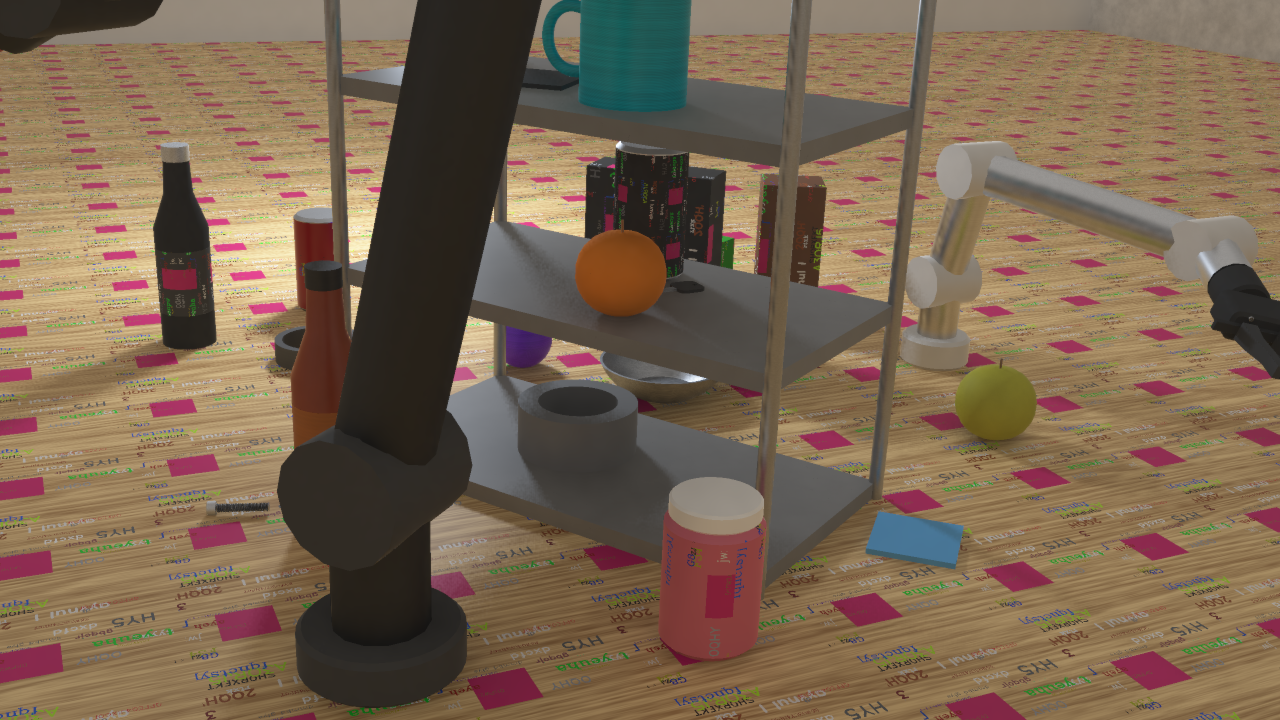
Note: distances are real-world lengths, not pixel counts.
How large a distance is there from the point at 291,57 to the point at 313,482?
10.327ft

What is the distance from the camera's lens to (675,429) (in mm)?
1353

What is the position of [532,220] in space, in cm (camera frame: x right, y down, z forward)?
(-17.3, -22.4, 218.0)

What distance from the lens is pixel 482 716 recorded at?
91.5 cm

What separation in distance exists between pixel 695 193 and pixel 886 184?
3.440ft

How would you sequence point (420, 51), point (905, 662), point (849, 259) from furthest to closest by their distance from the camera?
point (849, 259)
point (905, 662)
point (420, 51)

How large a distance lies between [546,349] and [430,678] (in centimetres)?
64.5

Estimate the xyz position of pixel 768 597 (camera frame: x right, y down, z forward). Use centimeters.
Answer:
(10.2, 18.9, 107.9)

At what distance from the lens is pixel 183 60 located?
3.658 metres

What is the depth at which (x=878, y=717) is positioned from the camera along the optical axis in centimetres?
93.1

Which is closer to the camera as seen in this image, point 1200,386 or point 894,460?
point 894,460

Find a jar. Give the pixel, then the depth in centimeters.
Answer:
(712, 568), 95.6 centimeters

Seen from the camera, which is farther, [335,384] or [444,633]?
[335,384]

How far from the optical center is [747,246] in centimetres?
208.2

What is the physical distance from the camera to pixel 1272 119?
344.0cm

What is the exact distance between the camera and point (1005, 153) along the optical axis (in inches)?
58.93

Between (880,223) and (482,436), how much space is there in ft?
3.695

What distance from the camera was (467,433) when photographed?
132.3cm
